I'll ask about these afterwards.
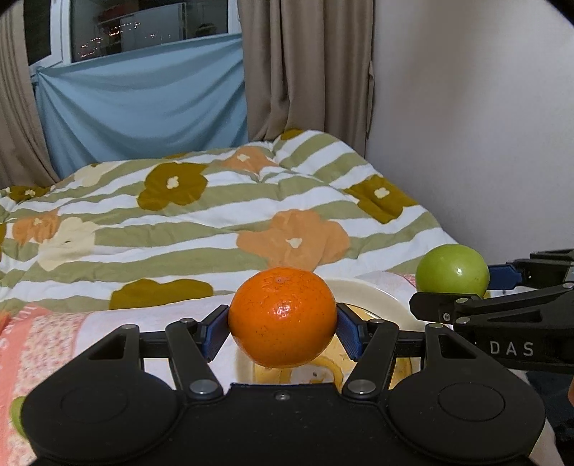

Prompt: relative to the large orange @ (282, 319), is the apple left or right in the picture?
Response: Right.

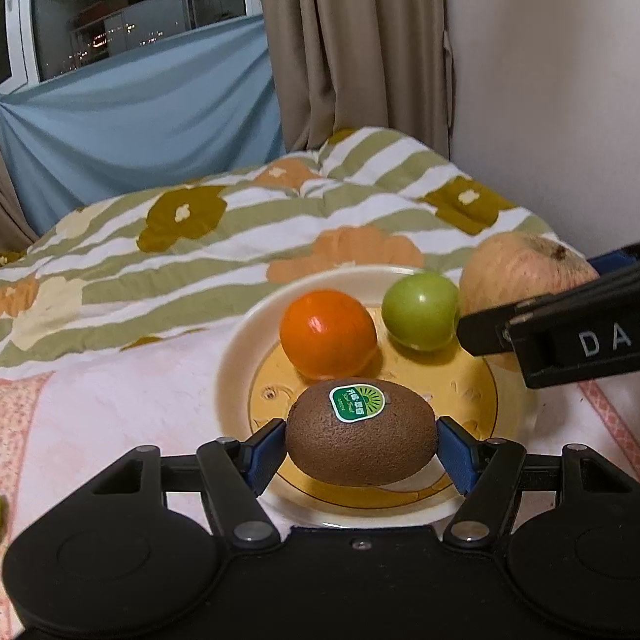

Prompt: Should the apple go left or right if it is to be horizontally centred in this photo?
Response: Left.

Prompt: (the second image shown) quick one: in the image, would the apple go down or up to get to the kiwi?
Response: Down.

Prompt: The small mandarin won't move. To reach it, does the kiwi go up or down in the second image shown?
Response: Up.

